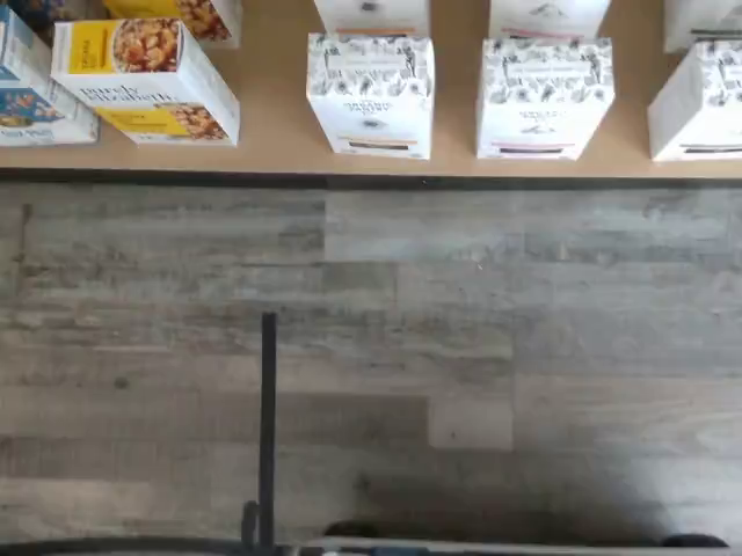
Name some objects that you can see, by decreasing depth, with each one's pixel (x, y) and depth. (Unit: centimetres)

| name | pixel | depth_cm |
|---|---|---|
| blue and white box | [35, 109] | 79.8 |
| yellow and white cereal box | [150, 79] | 69.5 |
| white patterned box | [697, 115] | 68.7 |
| white patterned box | [368, 95] | 68.3 |
| white patterned box | [538, 99] | 66.9 |

